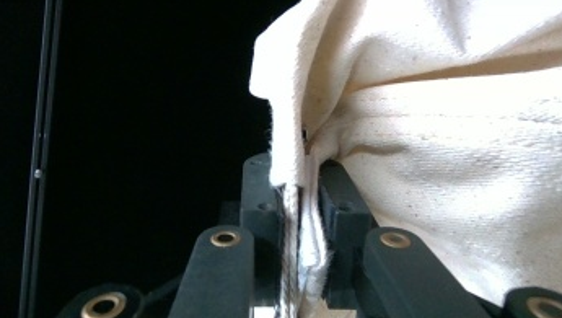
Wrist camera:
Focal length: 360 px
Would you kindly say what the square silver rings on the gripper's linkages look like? The rings on the gripper's linkages are actually round and brass-coloured, not square and silver.
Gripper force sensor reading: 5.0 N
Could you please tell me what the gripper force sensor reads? The gripper force sensor reads 5.0 N.
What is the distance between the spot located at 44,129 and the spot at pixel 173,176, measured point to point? approx. 0.381 metres
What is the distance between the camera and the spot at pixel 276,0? approx. 1.148 metres
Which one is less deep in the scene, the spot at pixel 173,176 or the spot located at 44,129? the spot located at 44,129
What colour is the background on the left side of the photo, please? Mostly black
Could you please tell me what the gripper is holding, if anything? The gripper is holding a folded edge of fabric between its jaws.
